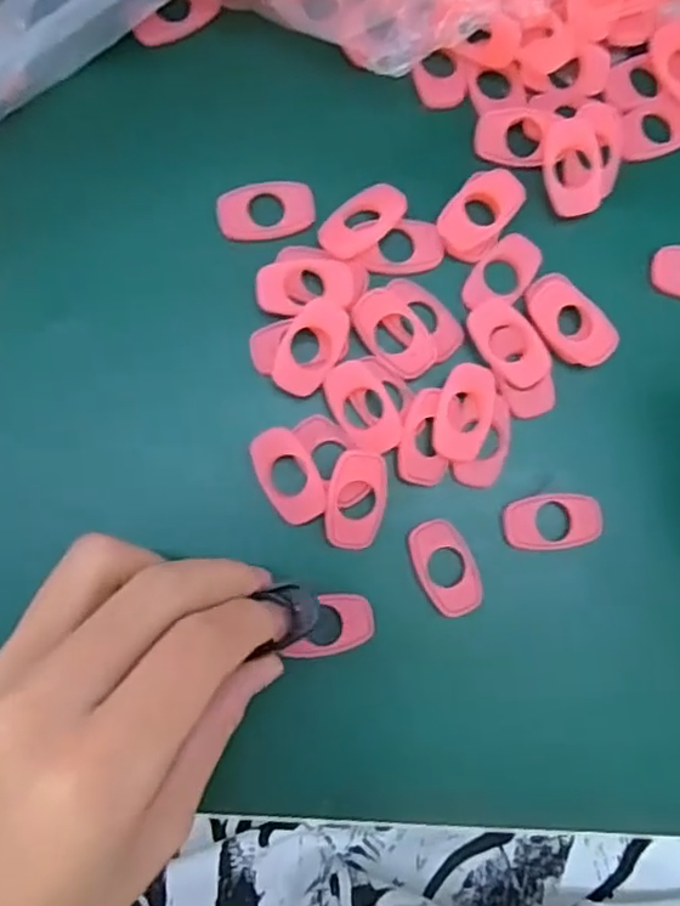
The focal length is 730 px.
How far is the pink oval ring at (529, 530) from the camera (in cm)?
24.5
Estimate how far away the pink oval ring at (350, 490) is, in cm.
23.6
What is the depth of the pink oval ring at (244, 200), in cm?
25.0
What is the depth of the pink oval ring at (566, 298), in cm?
25.1
